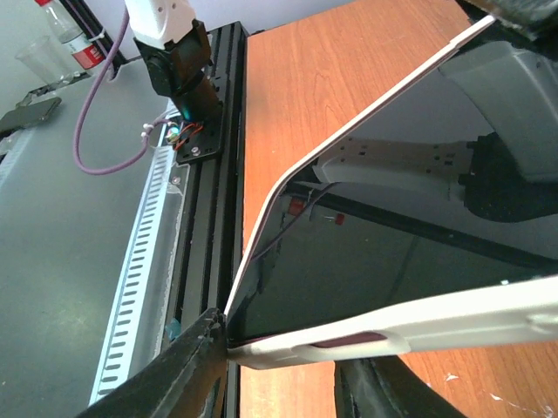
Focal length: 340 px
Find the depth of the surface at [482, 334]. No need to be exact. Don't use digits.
Two inches.

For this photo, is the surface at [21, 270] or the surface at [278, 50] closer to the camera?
The surface at [21, 270].

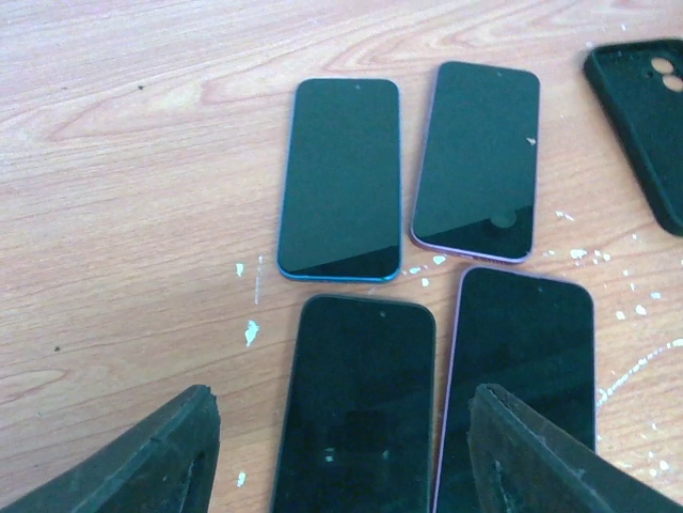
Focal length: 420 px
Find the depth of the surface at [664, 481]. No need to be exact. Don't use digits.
Eight inches.

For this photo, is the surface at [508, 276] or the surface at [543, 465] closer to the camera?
The surface at [543, 465].

